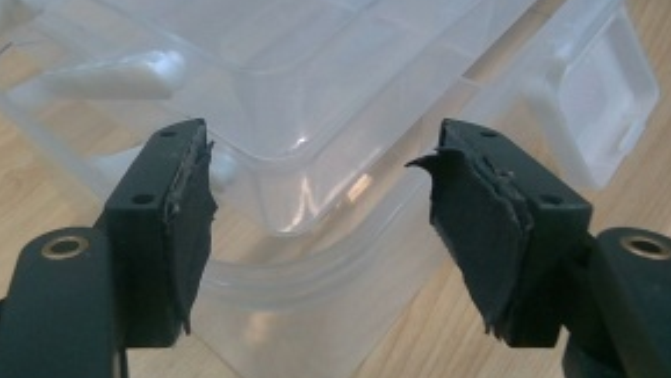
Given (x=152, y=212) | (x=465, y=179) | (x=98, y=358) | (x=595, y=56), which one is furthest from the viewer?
(x=595, y=56)

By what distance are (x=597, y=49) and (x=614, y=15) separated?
0.052ft

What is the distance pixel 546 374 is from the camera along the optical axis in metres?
0.202

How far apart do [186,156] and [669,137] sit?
277mm

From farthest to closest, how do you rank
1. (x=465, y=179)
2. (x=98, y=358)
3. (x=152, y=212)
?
(x=465, y=179) > (x=152, y=212) > (x=98, y=358)

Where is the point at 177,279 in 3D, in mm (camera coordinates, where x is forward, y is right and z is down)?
(78, -25, 14)

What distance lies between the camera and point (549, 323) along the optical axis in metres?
0.085

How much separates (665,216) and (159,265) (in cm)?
24.8

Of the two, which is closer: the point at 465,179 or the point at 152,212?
the point at 152,212

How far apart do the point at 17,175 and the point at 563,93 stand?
0.277 meters

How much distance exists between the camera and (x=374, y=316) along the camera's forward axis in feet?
0.642

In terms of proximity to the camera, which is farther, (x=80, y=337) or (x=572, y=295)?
(x=572, y=295)

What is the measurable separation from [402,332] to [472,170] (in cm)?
13.6

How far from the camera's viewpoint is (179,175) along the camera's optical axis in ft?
0.277

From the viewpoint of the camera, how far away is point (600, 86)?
197 mm

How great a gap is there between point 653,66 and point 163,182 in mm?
331

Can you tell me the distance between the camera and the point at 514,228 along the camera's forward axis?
80 millimetres

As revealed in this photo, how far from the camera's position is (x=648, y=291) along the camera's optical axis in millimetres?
66

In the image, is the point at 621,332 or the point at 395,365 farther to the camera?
the point at 395,365

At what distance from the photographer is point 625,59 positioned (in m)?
0.208

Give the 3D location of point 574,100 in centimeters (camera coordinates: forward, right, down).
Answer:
(18.5, 8.3, -3.1)

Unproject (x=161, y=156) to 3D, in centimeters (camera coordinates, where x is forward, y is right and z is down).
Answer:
(8.9, -3.2, -0.6)

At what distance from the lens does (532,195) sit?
0.080 m
